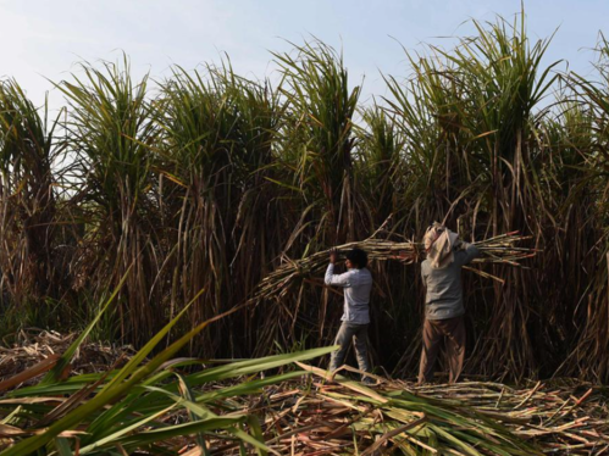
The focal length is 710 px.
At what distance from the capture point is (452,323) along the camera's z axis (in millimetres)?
5048

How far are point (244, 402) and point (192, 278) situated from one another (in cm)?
258

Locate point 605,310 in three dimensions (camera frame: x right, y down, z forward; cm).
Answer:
(212, 58, 489)

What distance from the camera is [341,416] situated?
2516mm

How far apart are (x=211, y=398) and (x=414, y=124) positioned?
4150mm

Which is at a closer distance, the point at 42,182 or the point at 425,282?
the point at 425,282

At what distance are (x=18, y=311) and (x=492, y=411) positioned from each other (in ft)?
14.4

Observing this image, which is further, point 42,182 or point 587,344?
point 42,182

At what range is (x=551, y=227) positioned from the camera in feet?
17.1

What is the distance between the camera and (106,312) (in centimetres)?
581

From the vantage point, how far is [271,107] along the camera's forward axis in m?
5.92

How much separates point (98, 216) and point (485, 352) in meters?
3.44

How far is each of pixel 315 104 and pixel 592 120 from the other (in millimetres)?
2104

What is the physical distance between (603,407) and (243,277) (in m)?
2.86

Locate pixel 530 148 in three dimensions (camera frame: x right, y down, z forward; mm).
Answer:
(1716, -608, 5321)

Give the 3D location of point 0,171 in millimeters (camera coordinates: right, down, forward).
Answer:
(-2585, -484, 6185)

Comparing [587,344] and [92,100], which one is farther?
[92,100]

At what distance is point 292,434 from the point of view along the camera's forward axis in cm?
217

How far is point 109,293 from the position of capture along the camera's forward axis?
592cm

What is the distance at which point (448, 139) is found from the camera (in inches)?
210

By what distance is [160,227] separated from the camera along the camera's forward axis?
5948mm
